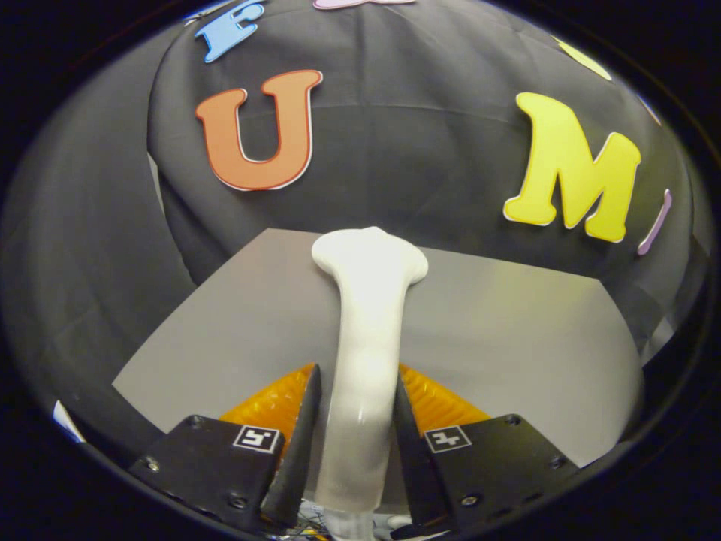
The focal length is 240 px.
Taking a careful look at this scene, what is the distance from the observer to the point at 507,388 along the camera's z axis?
11.3cm

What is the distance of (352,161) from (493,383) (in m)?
0.403

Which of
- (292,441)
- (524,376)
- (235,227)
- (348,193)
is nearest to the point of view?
(292,441)

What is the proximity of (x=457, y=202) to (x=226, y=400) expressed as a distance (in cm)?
43.5

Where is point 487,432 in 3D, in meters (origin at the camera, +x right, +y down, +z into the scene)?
(0.044, 0.063, 0.054)

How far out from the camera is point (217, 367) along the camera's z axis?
0.425 feet

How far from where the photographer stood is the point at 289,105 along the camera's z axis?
313 mm

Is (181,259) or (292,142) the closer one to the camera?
(292,142)

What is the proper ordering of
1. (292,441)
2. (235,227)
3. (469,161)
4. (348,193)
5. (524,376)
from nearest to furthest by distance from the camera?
1. (292,441)
2. (524,376)
3. (469,161)
4. (348,193)
5. (235,227)

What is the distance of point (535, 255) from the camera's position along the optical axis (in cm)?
39.9

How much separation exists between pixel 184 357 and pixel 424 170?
0.425 m

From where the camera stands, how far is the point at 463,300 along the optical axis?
18.0 centimetres

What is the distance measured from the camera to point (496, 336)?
148mm

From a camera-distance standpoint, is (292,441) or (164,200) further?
(164,200)

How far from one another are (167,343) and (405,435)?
18.5cm

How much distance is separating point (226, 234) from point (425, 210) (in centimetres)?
44.2

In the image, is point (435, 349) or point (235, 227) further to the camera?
point (235, 227)

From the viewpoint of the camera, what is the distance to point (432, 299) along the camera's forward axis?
0.182 metres

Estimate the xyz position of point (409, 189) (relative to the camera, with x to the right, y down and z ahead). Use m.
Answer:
(0.085, -0.159, 0.389)

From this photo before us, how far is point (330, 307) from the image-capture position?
0.179 m

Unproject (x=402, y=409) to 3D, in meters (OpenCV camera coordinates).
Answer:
(0.019, 0.071, 0.091)

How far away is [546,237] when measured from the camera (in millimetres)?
369

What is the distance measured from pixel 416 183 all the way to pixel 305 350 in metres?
0.352
